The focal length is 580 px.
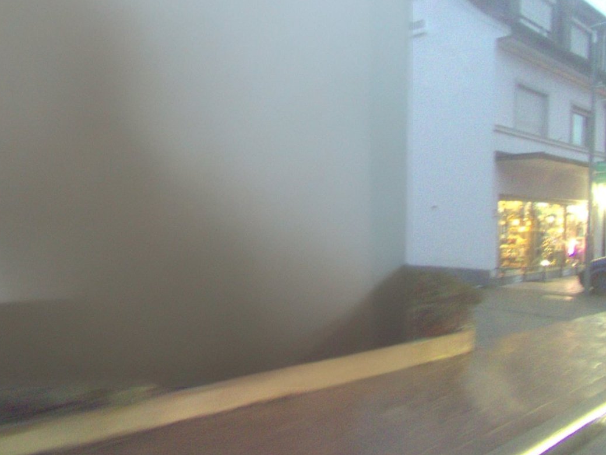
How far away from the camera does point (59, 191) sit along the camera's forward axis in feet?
13.6

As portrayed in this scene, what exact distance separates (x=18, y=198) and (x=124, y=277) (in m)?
1.06

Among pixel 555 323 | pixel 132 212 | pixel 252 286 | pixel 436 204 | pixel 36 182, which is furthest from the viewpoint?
pixel 436 204

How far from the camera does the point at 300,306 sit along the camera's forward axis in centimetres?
584

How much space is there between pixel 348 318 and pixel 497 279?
1228 cm

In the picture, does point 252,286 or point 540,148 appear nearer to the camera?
point 252,286

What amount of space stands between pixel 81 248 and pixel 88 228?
165mm

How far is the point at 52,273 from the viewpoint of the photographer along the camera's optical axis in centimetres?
409

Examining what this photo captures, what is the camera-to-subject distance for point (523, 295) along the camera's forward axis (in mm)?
14785

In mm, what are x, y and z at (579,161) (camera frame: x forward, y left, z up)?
(19128, -8067, 1892)

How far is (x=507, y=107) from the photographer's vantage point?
18085 millimetres

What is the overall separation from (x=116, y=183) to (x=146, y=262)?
2.26ft

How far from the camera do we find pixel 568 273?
2198 centimetres

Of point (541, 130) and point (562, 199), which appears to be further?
point (562, 199)

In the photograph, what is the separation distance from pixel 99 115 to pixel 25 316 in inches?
63.1

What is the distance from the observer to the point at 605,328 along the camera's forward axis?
10280mm

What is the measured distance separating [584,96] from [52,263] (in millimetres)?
22804

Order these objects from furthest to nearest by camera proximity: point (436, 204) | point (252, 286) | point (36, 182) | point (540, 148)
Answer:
point (540, 148), point (436, 204), point (252, 286), point (36, 182)

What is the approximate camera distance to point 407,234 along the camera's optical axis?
19.4 metres

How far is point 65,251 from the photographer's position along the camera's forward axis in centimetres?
418

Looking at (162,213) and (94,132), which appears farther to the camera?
(162,213)

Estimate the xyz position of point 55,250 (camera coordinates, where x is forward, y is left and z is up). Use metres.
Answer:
(4.12, 1.86, -0.17)

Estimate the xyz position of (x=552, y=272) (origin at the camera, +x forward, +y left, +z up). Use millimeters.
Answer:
(20701, -7969, -1435)
